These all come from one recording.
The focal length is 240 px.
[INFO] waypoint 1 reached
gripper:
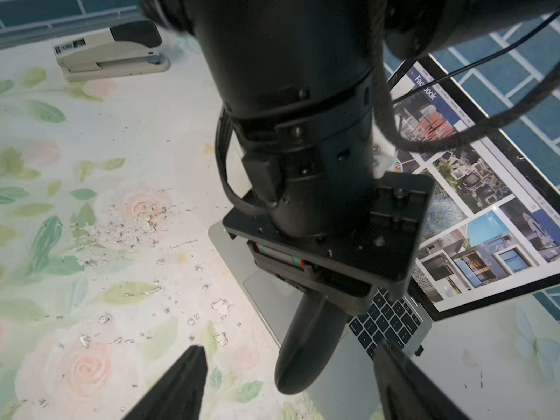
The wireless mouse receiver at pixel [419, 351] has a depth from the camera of 34.7 centimetres.
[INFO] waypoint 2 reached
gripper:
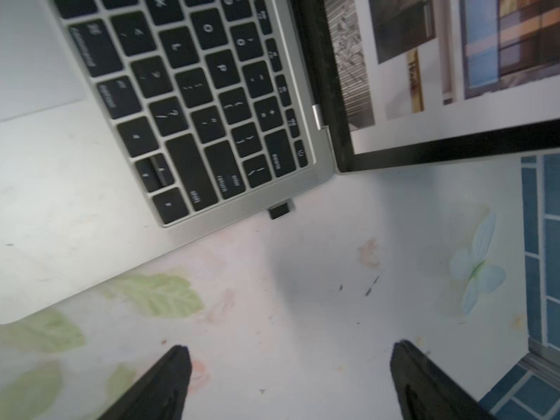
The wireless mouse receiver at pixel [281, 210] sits 17.2 centimetres from the camera.
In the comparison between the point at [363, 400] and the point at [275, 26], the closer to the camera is the point at [275, 26].
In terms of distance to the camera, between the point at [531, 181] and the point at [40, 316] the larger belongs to the point at [531, 181].
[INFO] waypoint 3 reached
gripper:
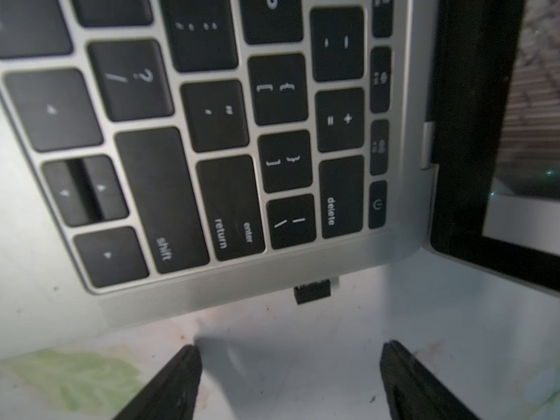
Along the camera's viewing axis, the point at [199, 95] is 6.8 centimetres out.
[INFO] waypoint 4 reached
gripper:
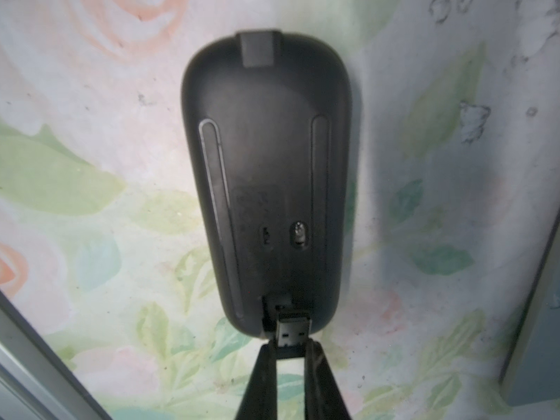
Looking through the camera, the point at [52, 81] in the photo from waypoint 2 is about 11.9 centimetres away.
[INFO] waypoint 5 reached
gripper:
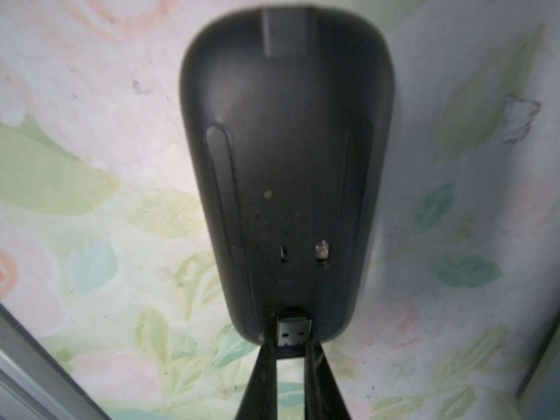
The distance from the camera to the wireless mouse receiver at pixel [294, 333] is 9.4 centimetres.
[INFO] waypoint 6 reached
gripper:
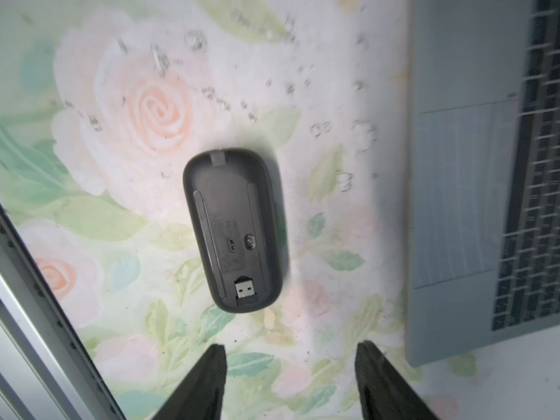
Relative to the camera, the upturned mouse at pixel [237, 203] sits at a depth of 14.9 centimetres.
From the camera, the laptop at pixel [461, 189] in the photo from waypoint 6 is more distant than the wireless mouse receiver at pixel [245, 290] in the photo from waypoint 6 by 2.6 centimetres.
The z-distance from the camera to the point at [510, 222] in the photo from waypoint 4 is 11.9 centimetres.
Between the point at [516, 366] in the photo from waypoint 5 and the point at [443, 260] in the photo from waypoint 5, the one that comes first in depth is the point at [443, 260] in the photo from waypoint 5.
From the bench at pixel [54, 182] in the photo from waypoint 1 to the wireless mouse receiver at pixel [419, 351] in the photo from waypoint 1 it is 55.6 centimetres.
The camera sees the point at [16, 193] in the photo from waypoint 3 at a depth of 6.4 centimetres.
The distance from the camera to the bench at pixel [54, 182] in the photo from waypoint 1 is 31.3 centimetres.
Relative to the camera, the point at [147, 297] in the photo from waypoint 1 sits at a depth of 28.8 centimetres.
